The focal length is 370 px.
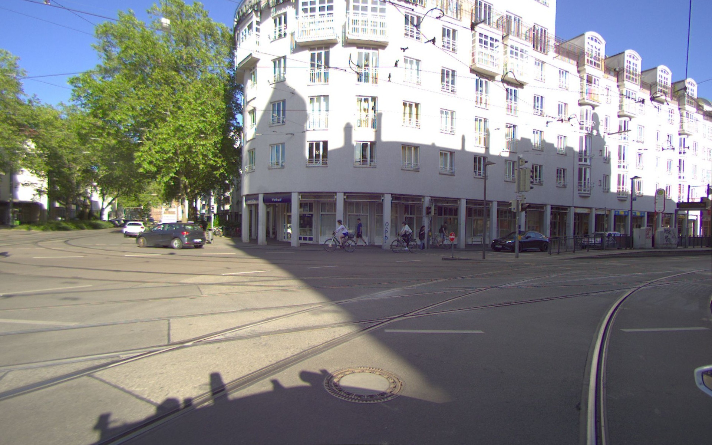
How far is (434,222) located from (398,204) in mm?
3699

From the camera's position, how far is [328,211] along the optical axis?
2623 cm

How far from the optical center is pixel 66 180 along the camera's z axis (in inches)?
2307

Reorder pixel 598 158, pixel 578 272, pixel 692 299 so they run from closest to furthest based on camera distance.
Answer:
pixel 692 299 < pixel 578 272 < pixel 598 158

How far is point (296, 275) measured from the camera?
821 cm

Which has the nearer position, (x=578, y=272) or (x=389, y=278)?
(x=389, y=278)

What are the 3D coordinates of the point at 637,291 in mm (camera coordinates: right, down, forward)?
(5790, 1320, 7594)

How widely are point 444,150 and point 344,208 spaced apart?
8.00m

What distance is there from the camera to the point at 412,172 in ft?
79.2

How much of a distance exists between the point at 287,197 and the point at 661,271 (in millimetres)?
19101

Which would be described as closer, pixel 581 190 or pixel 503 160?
pixel 503 160

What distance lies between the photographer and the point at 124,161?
4101cm

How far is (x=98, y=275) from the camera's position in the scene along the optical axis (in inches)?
274

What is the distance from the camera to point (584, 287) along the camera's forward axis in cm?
791

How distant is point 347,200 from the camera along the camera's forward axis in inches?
1037

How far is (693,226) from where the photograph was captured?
45844 mm

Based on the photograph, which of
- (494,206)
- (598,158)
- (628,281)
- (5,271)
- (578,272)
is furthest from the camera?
(598,158)

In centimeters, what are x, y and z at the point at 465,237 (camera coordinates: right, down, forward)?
(893, 102, 3062)

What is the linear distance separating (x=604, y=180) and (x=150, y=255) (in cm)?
3932

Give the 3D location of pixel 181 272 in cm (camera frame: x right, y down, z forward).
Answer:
(-386, 98, 793)

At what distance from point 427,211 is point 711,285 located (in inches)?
637

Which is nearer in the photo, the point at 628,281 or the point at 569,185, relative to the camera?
the point at 628,281

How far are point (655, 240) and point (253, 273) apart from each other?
28171mm
